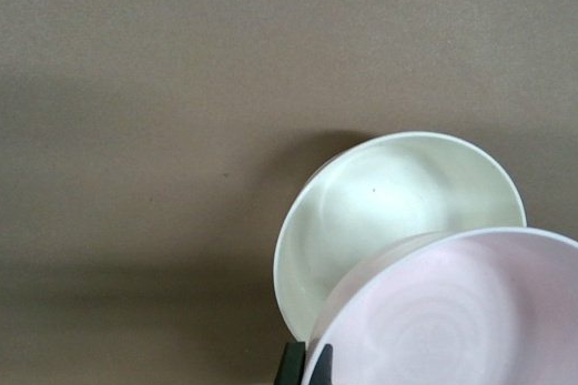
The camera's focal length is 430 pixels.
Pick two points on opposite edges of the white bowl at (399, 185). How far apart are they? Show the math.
Actual size ≈ 11.0 cm
Opposite edges: (274, 272), (492, 158)
Size in the image = √((492 − 274)² + (272 − 158)²) = 246 px
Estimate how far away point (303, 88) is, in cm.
19.7
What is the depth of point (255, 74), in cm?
19.1
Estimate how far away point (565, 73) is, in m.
0.221
